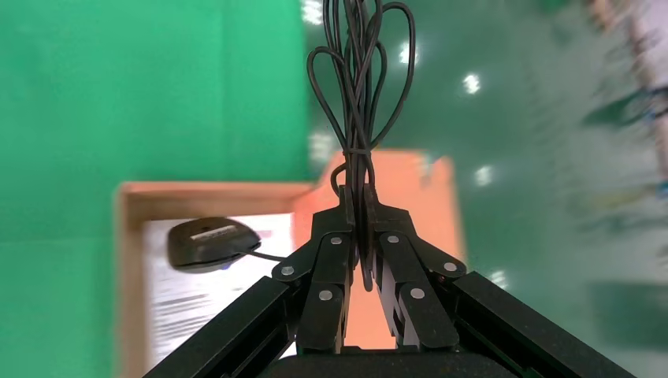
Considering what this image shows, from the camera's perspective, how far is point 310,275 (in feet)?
0.339

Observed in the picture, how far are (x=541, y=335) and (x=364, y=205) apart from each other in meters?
0.077

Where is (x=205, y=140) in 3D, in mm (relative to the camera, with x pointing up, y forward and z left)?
(58, 378, 144)

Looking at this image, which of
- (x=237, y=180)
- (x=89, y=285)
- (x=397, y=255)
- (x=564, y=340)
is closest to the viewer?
(x=564, y=340)

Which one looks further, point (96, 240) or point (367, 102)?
point (96, 240)

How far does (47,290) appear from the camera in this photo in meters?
0.268

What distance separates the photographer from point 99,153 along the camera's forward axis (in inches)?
12.10

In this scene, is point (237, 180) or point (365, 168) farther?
point (237, 180)

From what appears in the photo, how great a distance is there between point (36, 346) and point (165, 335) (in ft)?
0.300

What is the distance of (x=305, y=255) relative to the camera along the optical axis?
11.0 cm

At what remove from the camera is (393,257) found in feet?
0.341

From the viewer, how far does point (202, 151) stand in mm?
373

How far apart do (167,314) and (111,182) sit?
13.3 centimetres

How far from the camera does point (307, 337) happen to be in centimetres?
7.6

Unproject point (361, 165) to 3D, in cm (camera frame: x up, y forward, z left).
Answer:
(1.1, 14.2, -1.1)

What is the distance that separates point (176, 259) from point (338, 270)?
10.51 inches

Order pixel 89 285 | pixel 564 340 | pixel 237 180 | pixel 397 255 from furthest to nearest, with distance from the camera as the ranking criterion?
pixel 237 180, pixel 89 285, pixel 397 255, pixel 564 340

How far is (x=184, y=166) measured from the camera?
357 millimetres

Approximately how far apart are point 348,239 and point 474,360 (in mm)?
59

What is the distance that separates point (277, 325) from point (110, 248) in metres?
0.281

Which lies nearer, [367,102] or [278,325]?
[278,325]

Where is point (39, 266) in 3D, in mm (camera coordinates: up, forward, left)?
(-58, 267, 233)

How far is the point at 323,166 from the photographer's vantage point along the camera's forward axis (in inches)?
19.24
